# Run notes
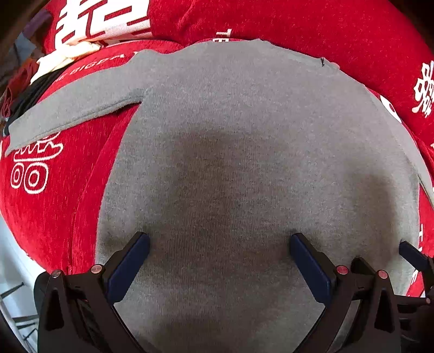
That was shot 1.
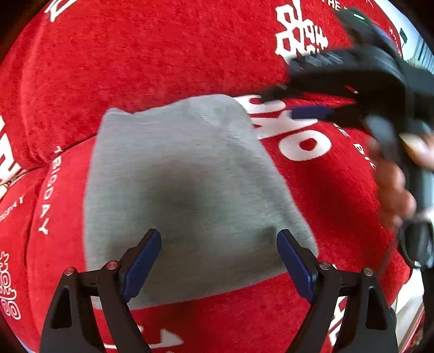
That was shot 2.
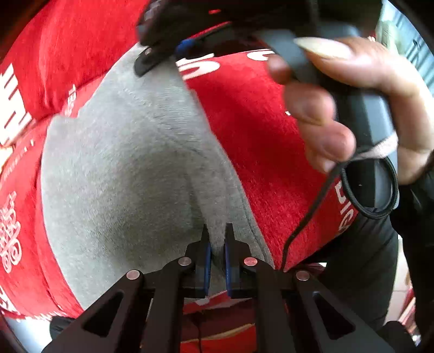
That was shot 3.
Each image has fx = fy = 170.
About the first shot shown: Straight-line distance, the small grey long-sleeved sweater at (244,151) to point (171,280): 112 millimeters.
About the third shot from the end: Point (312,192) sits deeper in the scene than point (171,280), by 22 millimeters.
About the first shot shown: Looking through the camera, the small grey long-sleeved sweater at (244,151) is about 132 millimeters away.
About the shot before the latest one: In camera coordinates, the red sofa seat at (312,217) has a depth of 166 millimeters.
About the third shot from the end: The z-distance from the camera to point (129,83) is 175 millimeters.
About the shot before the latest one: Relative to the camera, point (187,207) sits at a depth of 150 millimeters.
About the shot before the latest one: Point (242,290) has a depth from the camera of 128 millimeters.
